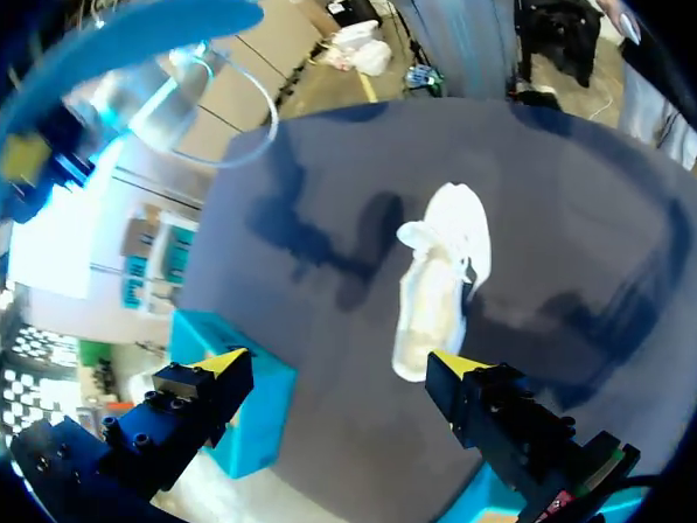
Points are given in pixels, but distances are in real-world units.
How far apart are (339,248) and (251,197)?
366 millimetres

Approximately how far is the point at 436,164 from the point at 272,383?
51.5cm

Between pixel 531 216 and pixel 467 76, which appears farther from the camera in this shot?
pixel 467 76

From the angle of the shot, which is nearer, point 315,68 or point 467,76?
point 467,76

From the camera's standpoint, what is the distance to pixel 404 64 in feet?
4.88

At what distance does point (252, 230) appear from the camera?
635 mm

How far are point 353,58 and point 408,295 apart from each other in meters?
2.19

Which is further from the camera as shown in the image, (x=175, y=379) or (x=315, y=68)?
(x=315, y=68)

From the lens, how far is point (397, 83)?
148.7 cm

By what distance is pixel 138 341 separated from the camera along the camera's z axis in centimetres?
176.9

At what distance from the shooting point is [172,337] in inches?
21.28

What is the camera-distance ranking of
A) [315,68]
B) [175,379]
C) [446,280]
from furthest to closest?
[315,68] > [446,280] > [175,379]

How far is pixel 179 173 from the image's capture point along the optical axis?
62.78 inches

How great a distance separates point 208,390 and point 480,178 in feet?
1.47

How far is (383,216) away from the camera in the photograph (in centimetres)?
44.7

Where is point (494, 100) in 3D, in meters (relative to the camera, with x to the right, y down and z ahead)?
(0.307, -0.332, 0.365)

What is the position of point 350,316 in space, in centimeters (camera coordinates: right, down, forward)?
(0.5, 10.0, 44.0)

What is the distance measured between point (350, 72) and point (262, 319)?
2218 mm

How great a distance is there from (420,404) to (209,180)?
2.24 m

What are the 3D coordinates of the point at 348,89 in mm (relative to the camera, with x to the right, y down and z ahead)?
(13, -1451, 1717)

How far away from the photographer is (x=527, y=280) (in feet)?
0.99

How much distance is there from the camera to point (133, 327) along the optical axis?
170.1cm

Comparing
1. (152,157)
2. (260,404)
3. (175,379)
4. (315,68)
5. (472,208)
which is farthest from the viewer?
(315,68)
